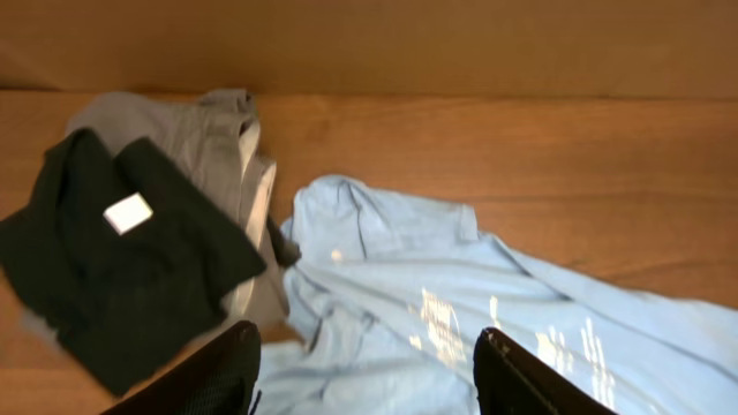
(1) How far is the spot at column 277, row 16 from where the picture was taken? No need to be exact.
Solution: 41 cm
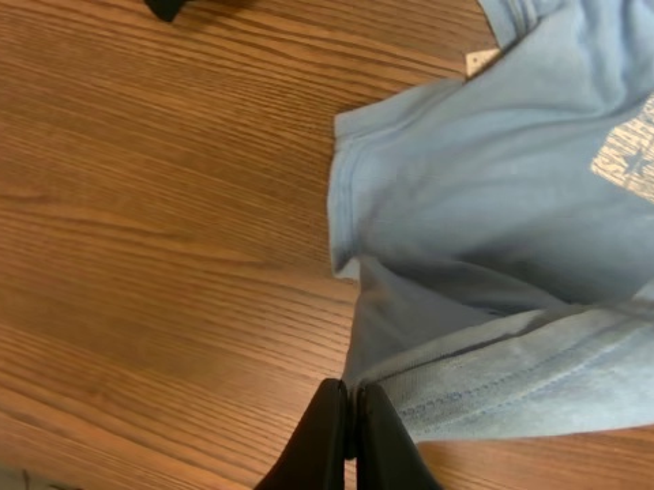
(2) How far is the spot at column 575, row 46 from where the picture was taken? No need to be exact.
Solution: 25 cm
